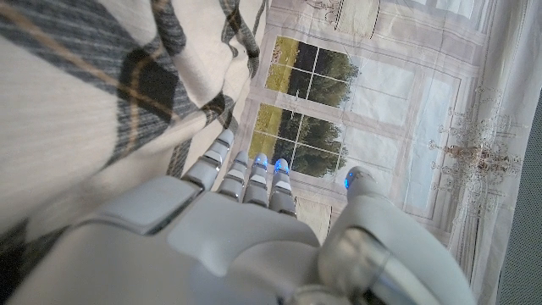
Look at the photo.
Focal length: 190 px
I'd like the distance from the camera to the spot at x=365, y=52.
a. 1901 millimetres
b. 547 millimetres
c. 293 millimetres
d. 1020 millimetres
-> b.
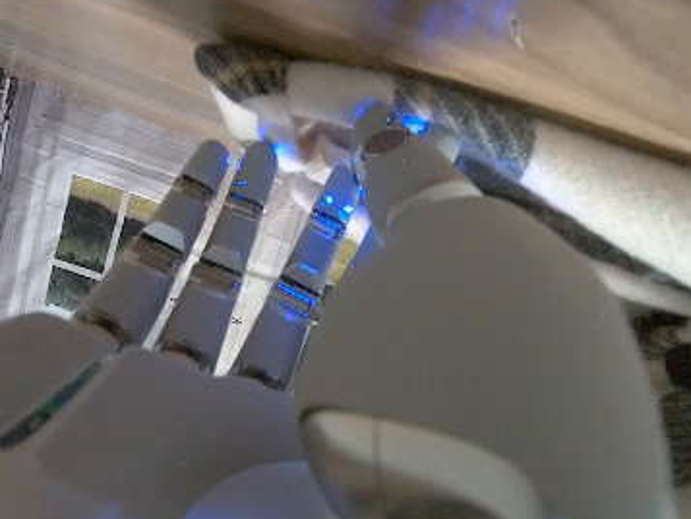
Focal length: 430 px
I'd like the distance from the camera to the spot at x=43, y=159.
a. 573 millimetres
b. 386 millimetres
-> a.
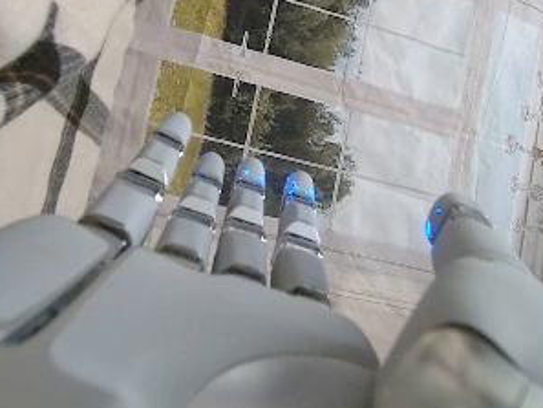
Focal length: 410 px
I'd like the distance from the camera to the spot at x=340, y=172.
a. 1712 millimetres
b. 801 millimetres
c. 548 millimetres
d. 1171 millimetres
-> c.
